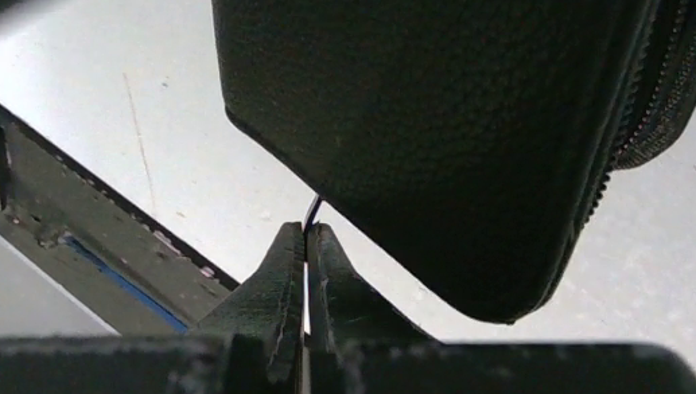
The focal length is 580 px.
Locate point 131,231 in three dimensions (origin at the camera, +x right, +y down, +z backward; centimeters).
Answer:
(-10.7, 1.7, -28.0)

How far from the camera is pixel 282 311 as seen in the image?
8.7cm

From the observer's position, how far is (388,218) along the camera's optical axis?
0.12 metres

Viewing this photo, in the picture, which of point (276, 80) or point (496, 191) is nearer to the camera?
point (496, 191)

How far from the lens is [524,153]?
0.09 metres

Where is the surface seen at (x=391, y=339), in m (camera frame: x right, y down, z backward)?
(0.006, 0.019, -0.078)

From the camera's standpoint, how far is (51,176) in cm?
28.9

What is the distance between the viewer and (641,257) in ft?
0.51

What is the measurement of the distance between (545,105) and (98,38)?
18.3 cm

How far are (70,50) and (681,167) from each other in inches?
8.43

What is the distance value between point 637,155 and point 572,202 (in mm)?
58

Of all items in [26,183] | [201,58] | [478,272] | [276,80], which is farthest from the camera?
[26,183]

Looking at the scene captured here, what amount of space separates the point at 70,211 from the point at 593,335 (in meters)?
0.25

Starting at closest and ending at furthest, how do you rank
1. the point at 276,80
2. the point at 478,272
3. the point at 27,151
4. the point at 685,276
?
the point at 478,272 < the point at 276,80 < the point at 685,276 < the point at 27,151

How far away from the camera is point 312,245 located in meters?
0.12

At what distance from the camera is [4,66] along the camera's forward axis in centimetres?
25.6

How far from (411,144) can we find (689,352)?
0.371ft

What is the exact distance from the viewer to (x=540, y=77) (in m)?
0.08

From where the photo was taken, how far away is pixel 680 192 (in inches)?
5.54

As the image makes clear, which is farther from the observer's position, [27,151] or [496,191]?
[27,151]

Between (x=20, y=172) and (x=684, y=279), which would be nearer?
(x=684, y=279)

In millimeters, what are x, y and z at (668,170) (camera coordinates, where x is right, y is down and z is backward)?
(74, -6, -139)
